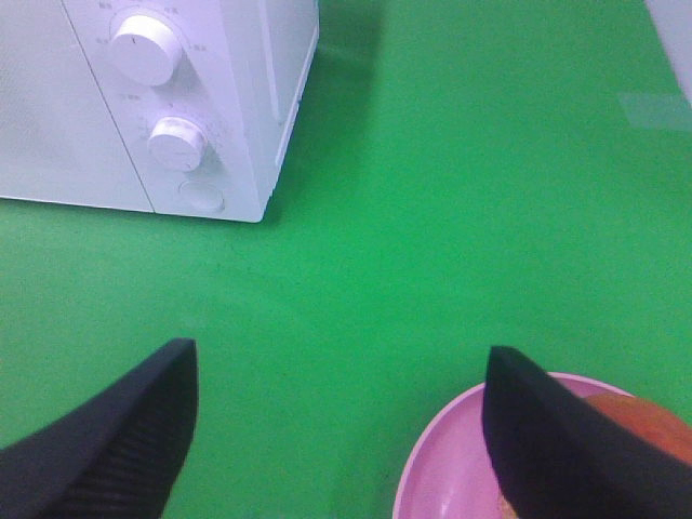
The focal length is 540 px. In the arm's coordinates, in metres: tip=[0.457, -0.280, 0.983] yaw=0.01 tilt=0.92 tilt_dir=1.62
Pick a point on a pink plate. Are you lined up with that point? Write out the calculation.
Pink plate: at (448, 481)
Going straight down, the gripper lands at: (357, 507)
Error right in the image ≈ 0.054 m
Error up in the image ≈ 0.012 m
Image right, in the arm's axes = (cos(yaw), sin(yaw)) = (cos(0.01), sin(0.01)) = (1.000, 0.010)
Image up, in the arm's axes = (-sin(yaw), cos(yaw)) = (-0.010, 1.000)
Move = error right × image right + error up × image up = 0.054 × (1.000, 0.010) + 0.012 × (-0.010, 1.000) = (0.054, 0.013) m
Target = tip + move = (0.457, -0.280) + (0.054, 0.013) = (0.511, -0.267) m
Distance to move = √(0.054² + 0.013²) = 0.056 m
Lined up (within 0.02 m)? 0.056 ≥ 0.02, so no
